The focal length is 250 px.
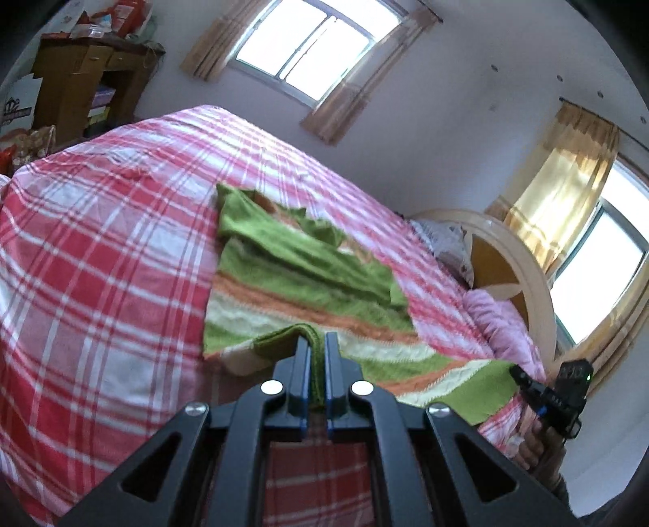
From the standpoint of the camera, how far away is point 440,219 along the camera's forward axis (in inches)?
73.12

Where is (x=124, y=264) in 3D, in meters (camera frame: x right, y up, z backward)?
(-0.191, 0.011, -0.191)

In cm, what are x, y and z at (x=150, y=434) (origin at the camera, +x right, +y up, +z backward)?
(-12.7, -12.1, -12.7)

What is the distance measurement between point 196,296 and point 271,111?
2146 millimetres

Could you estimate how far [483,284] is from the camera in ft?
4.555

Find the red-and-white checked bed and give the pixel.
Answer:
[102,251]

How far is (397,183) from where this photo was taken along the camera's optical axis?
2.377 m

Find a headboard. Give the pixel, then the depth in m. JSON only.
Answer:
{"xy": [507, 260], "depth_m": 1.275}

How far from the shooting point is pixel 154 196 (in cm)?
28.1

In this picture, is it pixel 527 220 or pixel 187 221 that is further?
pixel 527 220

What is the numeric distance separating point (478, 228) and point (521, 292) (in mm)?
604

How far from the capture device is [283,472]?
0.166 m

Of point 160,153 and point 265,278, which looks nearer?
point 265,278

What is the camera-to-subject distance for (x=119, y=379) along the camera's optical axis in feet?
0.441

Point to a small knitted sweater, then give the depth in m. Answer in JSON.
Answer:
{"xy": [292, 268], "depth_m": 0.372}

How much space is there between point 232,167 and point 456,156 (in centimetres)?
231.3

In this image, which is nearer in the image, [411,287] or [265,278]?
[265,278]

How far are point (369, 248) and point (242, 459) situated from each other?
0.690m

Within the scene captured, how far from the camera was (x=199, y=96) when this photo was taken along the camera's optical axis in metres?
1.530

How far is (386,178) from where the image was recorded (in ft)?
7.641
